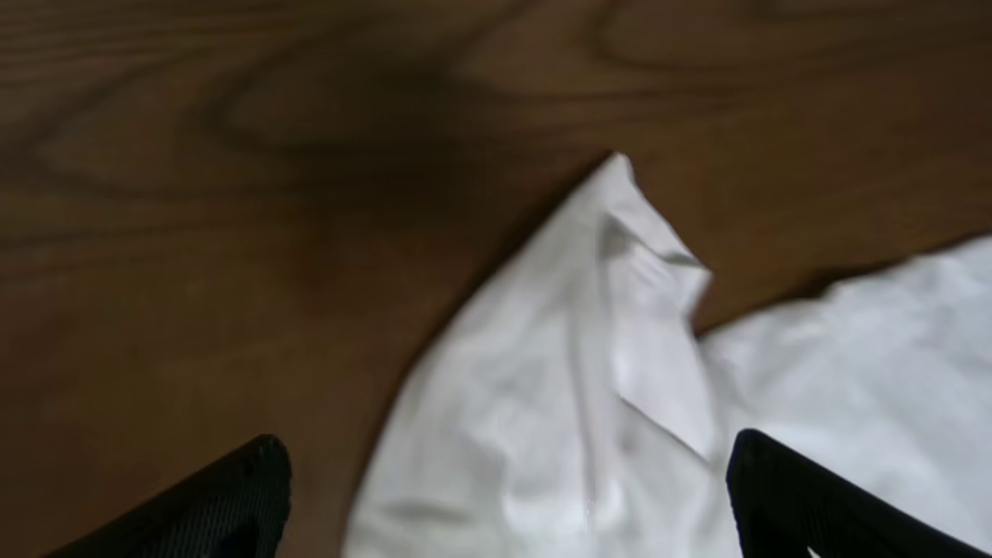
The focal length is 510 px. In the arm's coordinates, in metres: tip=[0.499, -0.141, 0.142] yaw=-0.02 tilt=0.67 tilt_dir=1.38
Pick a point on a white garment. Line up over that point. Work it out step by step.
White garment: at (566, 420)
Spot straight below the gripper: (455, 412)
Error right in the image ~ 0.053 m
Error up in the image ~ -0.004 m
Image right, in the arm's axes = (cos(yaw), sin(yaw)) = (cos(-0.02), sin(-0.02)) = (1.000, -0.020)
Image up, in the arm's axes = (-sin(yaw), cos(yaw)) = (0.020, 1.000)
Move = error right * image right + error up * image up = 0.053 * (1.000, -0.020) + (-0.004) * (0.020, 1.000) = (0.053, -0.005) m
Goal = tip + move = (0.499, -0.141) + (0.053, -0.005) = (0.552, -0.146) m
Distance to move = sqrt(0.053**2 + (-0.005)**2) = 0.053 m
Already lined up (within 0.02 m)? 0.053 >= 0.02, so no
